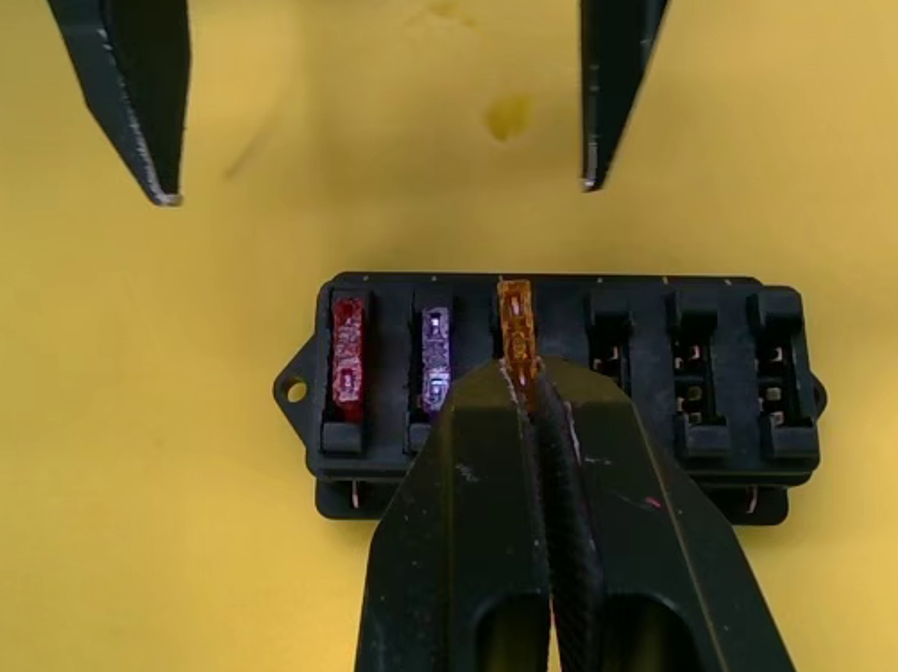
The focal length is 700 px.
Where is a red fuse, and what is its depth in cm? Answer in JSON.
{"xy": [346, 383], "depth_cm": 11.8}
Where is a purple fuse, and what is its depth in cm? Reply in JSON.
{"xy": [433, 320], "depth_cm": 12.2}
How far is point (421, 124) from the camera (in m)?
0.164
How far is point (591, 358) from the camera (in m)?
0.125
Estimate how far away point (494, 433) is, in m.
0.073
